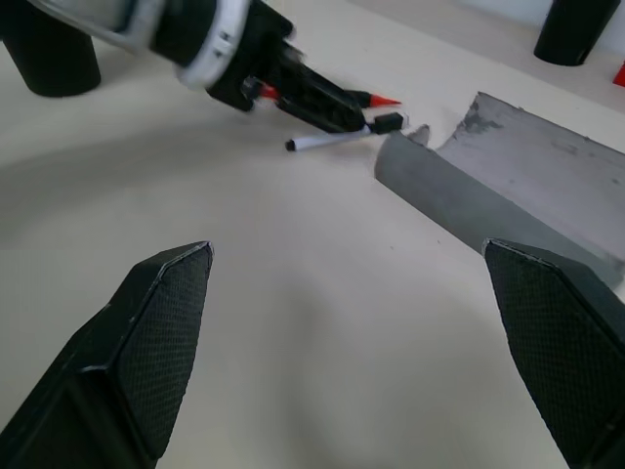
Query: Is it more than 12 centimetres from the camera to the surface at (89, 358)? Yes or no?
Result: No.
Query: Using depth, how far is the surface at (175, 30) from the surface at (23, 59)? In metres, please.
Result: 0.180 metres.
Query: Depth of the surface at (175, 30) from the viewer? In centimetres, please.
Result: 20.4 centimetres.
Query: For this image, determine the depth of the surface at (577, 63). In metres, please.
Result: 0.470 metres.
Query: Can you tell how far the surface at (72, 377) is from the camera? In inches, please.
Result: 2.1 inches.
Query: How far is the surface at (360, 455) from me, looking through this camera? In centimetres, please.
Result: 13.8 centimetres.
